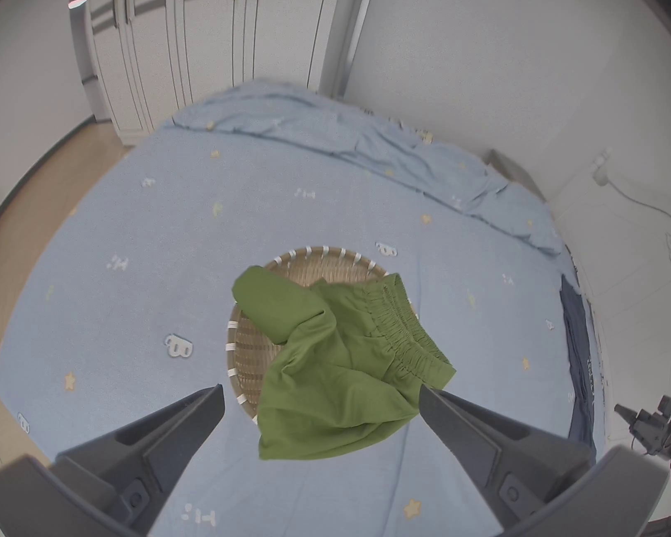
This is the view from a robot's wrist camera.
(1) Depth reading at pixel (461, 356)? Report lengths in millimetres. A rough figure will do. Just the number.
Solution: 374
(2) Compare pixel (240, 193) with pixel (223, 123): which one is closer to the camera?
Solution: pixel (240, 193)
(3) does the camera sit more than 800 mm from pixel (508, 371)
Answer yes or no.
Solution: No
